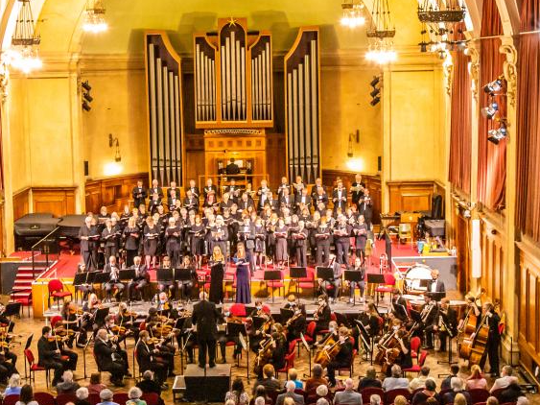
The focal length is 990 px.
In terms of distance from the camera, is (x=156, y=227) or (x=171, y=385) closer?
(x=171, y=385)

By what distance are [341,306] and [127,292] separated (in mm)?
4800

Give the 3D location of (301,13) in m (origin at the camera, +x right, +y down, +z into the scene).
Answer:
(1.03, -6.17, 32.42)

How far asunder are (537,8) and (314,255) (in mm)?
9046

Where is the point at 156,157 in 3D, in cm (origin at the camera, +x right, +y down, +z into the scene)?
(-371, -146, 3228)

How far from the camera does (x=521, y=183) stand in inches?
724

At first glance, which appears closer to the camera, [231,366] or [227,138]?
[231,366]

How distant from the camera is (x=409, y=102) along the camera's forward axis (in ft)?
95.8

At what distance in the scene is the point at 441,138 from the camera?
28359mm

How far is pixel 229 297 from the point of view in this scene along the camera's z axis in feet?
75.4

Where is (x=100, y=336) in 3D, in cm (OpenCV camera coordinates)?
(-306, 241, 1767)

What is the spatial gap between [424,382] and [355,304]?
24.4 ft

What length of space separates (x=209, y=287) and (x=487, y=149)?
6.89m

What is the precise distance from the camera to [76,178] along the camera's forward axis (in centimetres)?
3009

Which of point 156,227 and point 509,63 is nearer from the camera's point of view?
point 509,63

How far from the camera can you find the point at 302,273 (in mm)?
21059

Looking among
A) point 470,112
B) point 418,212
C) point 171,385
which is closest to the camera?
point 171,385

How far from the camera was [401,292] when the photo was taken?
22041 mm

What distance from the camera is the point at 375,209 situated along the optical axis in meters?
31.0

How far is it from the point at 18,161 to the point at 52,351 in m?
12.8

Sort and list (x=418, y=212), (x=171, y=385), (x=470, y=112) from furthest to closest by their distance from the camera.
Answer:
1. (x=418, y=212)
2. (x=470, y=112)
3. (x=171, y=385)

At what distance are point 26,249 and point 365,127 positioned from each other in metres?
11.7

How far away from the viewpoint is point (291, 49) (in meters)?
32.1
